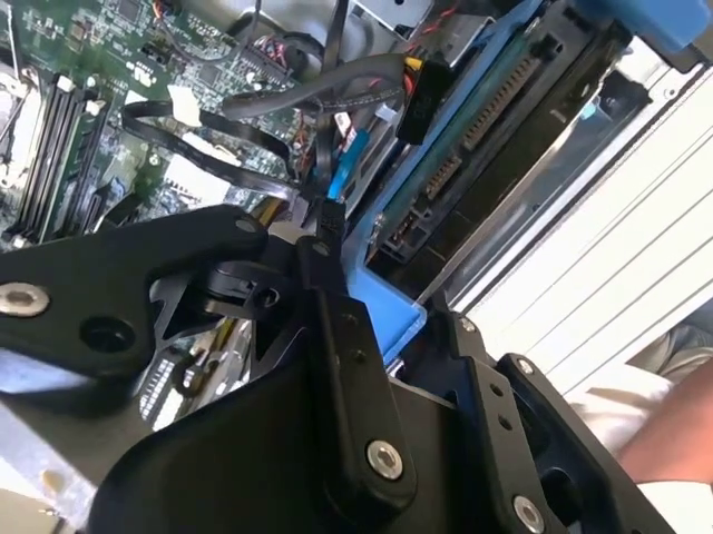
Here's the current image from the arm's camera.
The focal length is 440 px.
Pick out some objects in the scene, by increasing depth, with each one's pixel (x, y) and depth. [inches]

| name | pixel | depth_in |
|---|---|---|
| black cable | [272, 186] | 6.1 |
| black cable | [325, 129] | 8.4 |
| black cable | [160, 20] | 11.1 |
| green motherboard | [114, 50] | 11.5 |

